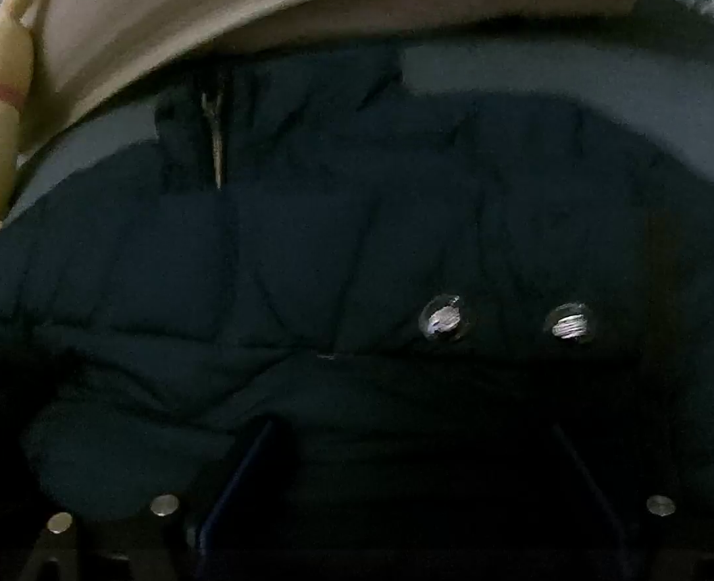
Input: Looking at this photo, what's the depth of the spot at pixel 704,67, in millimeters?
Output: Measured from the camera, the spot at pixel 704,67 is 264mm away.
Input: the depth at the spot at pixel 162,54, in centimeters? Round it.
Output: The camera is separated from the spot at pixel 162,54 by 36cm.
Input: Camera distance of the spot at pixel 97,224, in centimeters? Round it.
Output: The spot at pixel 97,224 is at a depth of 22cm.
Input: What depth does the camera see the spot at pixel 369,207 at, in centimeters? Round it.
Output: Looking through the camera, the spot at pixel 369,207 is about 17cm away.
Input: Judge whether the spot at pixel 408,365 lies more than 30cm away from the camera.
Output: Nope.
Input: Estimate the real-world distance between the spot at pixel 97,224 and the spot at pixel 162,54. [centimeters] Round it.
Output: The 3D distance between the spot at pixel 97,224 and the spot at pixel 162,54 comes to 26cm.
